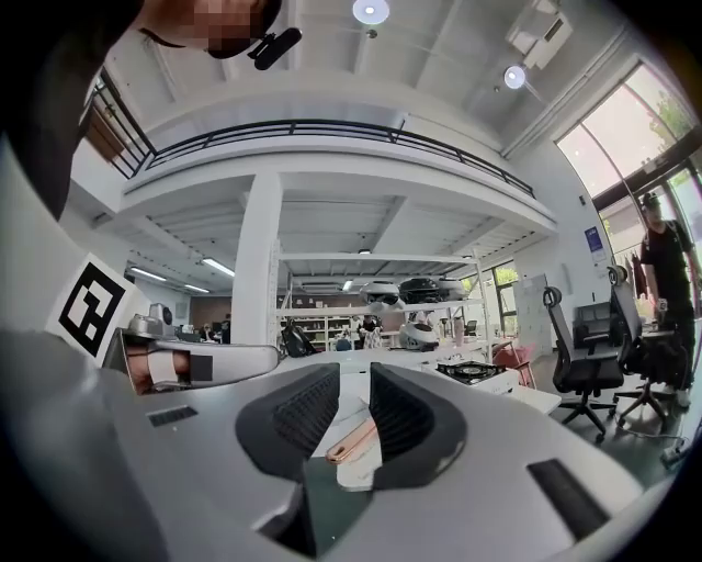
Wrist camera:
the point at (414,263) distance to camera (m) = 1.57
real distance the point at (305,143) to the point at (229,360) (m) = 1.85
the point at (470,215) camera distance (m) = 2.40
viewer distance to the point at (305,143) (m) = 1.28
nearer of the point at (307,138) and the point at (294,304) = point at (307,138)
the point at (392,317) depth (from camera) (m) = 6.40
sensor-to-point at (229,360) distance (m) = 0.10
